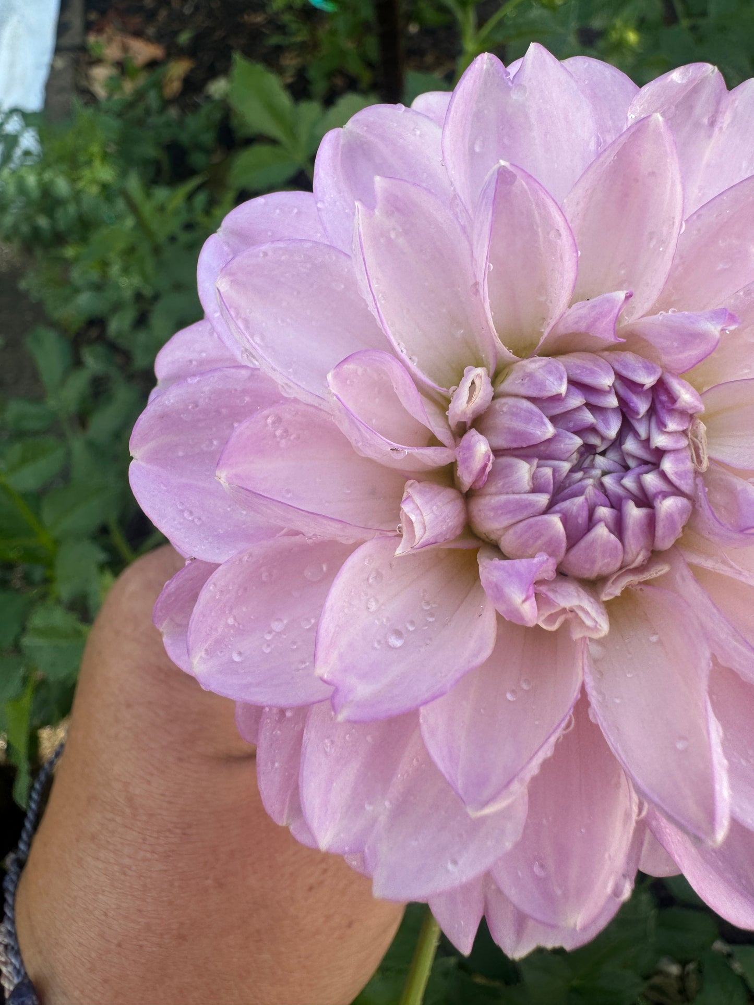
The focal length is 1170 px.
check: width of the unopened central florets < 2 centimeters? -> no
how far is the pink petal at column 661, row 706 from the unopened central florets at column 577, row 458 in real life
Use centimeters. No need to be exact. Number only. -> 4
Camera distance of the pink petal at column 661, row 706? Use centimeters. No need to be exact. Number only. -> 19
